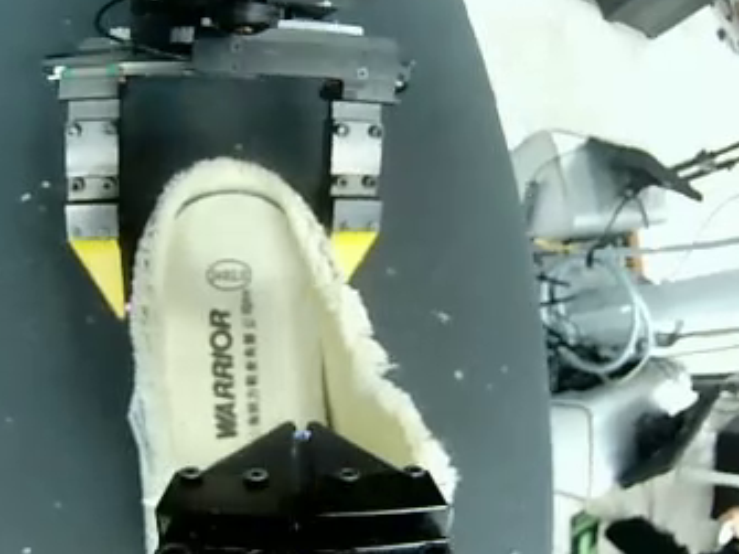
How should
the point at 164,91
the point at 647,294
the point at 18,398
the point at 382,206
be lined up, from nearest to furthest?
the point at 18,398, the point at 164,91, the point at 382,206, the point at 647,294

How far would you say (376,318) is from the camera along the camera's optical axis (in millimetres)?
226

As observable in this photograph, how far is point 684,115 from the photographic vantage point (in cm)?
192.9

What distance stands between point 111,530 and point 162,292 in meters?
0.11

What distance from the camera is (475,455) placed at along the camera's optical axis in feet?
0.79

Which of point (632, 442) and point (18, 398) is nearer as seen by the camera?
point (18, 398)

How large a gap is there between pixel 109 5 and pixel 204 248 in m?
0.15

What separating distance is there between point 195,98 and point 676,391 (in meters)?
1.25

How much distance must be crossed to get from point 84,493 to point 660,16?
2.40 meters

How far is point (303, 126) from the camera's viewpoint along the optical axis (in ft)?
0.74

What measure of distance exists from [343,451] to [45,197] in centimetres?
17.3

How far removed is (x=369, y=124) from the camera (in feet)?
0.57

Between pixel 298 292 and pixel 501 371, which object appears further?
pixel 501 371

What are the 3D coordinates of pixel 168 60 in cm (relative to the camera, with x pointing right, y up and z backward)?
(-6.8, 7.6, -13.9)

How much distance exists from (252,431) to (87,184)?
0.363ft

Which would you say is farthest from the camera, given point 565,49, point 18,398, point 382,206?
point 565,49

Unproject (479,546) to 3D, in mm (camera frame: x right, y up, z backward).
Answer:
(69, -155, -235)

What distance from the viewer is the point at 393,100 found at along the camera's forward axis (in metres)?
0.17

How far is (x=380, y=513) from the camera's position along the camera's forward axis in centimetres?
7.4

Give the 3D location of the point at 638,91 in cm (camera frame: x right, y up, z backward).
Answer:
(124.4, 80.1, -173.0)

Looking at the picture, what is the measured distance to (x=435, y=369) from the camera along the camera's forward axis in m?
0.24

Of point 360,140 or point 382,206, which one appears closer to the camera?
point 360,140

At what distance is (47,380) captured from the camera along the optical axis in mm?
160
